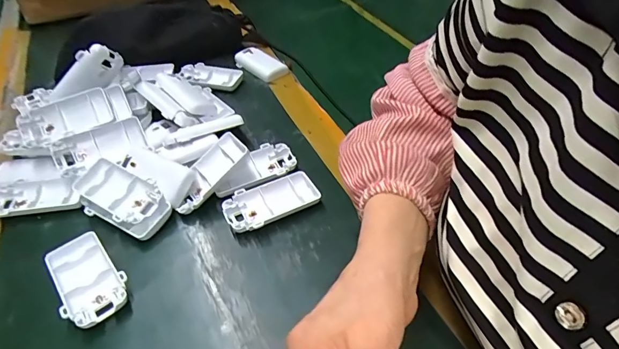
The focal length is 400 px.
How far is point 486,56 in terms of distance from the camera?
227 mm

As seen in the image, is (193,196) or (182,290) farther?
(193,196)

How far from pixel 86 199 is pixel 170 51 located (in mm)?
319

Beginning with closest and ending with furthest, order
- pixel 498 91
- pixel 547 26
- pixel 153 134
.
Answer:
pixel 547 26 < pixel 498 91 < pixel 153 134

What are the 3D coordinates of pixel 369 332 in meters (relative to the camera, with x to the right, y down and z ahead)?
(0.031, 0.081, 0.207)

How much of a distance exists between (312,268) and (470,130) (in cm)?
17.8

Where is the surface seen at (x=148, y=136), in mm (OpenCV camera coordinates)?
(-193, -45, 480)

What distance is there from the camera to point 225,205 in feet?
1.31

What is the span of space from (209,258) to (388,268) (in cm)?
20.2

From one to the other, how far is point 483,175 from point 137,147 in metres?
0.36

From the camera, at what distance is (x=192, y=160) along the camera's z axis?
1.471 ft

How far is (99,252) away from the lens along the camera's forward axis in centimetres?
36.9

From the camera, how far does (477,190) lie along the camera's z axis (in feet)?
0.82

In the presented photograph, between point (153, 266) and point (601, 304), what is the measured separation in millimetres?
335

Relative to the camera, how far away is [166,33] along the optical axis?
0.63 meters

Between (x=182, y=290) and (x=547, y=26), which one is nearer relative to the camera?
(x=547, y=26)

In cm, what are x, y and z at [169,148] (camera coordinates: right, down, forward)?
(-15.8, -2.9, 45.3)

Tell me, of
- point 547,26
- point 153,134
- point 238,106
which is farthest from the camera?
point 238,106

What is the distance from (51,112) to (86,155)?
0.07m

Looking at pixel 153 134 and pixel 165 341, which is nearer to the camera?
pixel 165 341

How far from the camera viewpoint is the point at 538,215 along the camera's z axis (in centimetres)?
19.4

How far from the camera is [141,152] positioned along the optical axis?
17.47 inches

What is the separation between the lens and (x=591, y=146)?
177mm
